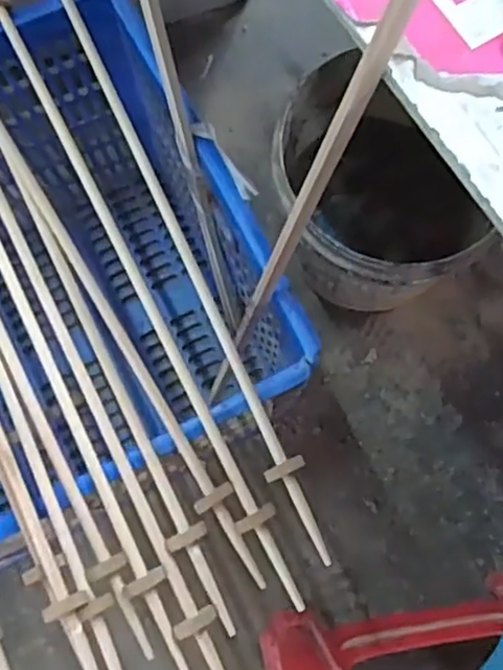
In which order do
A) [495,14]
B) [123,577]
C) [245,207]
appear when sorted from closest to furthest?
1. [495,14]
2. [123,577]
3. [245,207]

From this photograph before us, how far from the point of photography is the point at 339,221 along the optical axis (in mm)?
1021

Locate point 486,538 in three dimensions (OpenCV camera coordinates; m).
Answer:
(0.323, 0.279, 0.953)

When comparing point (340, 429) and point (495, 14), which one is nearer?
point (495, 14)

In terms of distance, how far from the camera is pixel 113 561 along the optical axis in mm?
578

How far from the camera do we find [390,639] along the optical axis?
0.796m

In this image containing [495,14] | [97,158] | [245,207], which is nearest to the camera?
[495,14]

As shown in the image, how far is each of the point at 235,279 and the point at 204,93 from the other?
1.594 feet

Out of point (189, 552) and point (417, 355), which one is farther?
point (417, 355)

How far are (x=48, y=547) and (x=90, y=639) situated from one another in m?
0.077

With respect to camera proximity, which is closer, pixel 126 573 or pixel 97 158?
pixel 126 573

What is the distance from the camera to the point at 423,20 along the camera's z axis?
39.6 cm

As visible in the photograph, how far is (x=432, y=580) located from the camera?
37.50 inches

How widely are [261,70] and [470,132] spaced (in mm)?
759

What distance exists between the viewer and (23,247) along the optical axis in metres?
0.630

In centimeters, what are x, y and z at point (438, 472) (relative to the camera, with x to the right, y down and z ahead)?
(26.3, 19.3, 97.3)

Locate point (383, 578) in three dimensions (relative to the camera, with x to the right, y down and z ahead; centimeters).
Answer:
(17.8, 32.8, 94.8)

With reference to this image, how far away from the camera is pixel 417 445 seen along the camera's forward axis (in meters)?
0.985

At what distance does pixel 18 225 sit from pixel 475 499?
700mm

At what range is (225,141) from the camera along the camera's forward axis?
1106 mm

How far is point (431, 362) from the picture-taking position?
99.8 cm

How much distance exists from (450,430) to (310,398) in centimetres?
20.5

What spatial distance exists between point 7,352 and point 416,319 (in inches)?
23.74
